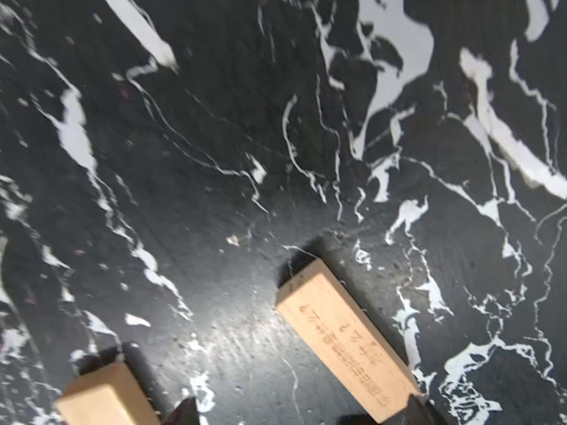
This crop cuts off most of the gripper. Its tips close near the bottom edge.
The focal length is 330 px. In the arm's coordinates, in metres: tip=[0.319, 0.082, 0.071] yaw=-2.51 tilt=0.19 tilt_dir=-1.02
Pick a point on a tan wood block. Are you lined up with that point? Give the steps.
Tan wood block: at (318, 309)
Spot straight below the gripper: (307, 323)
Error right in the picture: about 0.005 m
Error up in the picture: about 0.006 m
Picture right, in the arm's axes = (cos(yaw), sin(yaw)) = (cos(-2.51), sin(-2.51)) = (-0.807, -0.590)
Picture up, in the arm's axes = (-sin(yaw), cos(yaw)) = (0.590, -0.807)
Move = error right * picture right + error up * picture up = 0.005 * (-0.807, -0.590) + 0.006 * (0.590, -0.807) = (0.000, -0.008) m
Goal = tip + move = (0.319, 0.082) + (0.000, -0.008) = (0.319, 0.074) m
Length of the move = sqrt(0.000^2 + (-0.008)^2) = 0.008 m
Lined up (within 0.02 m)? 0.008 < 0.02, so yes
